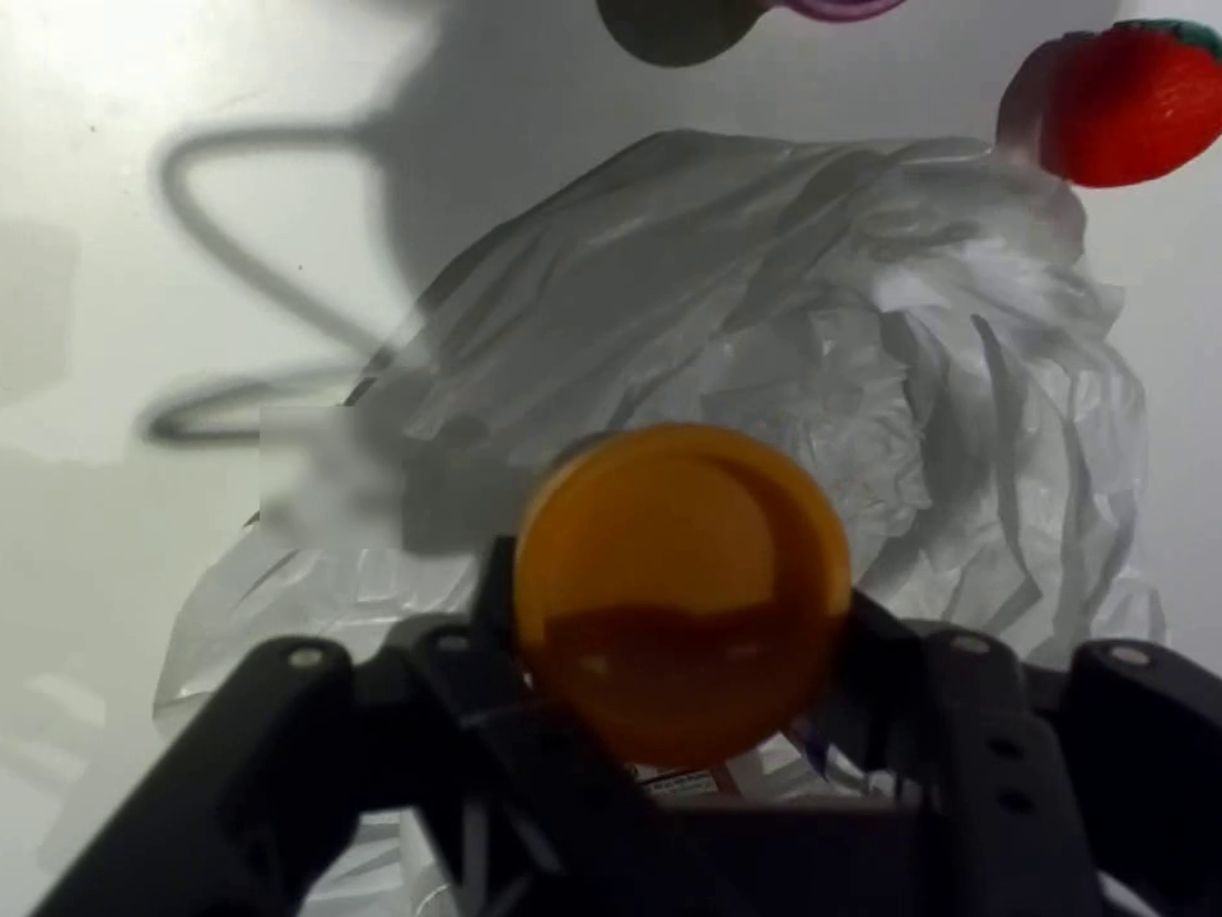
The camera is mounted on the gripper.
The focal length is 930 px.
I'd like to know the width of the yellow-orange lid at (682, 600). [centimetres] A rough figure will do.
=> Something like 5 cm.
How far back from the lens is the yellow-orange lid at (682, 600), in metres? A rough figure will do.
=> The camera is 0.14 m from the yellow-orange lid at (682, 600).
